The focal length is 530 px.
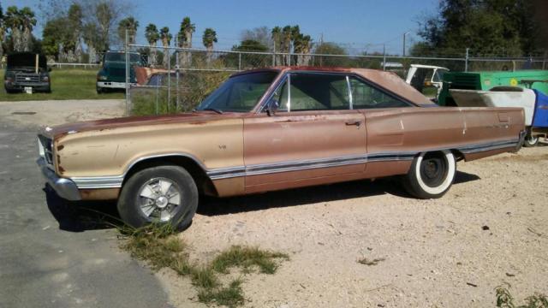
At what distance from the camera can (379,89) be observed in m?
6.07

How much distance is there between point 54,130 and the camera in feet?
16.3

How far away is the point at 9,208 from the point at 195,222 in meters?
2.11

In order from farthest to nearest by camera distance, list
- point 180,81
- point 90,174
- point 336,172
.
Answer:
point 180,81, point 336,172, point 90,174

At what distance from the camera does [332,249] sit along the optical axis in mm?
4637

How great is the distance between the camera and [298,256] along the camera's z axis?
176 inches

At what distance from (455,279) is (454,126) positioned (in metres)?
2.67

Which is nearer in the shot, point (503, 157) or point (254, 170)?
point (254, 170)

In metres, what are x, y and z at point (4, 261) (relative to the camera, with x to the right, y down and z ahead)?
(-2.18, 0.87, 4.27)

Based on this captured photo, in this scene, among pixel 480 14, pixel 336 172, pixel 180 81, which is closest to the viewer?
pixel 336 172

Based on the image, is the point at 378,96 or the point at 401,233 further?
the point at 378,96

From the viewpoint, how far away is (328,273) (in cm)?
411

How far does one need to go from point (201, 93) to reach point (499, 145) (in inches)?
311

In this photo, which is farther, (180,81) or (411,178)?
(180,81)

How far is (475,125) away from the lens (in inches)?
251

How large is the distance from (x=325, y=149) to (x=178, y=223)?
1680 millimetres

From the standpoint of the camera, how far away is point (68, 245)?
4.69 m

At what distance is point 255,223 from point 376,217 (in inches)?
50.7

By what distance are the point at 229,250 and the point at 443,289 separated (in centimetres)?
176

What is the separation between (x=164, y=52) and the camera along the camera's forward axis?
14109 mm

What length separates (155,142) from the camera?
4707mm

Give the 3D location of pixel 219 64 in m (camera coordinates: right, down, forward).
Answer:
(-1.39, -2.28, 13.49)

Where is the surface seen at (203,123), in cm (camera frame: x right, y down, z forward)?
(-66, -28, 495)
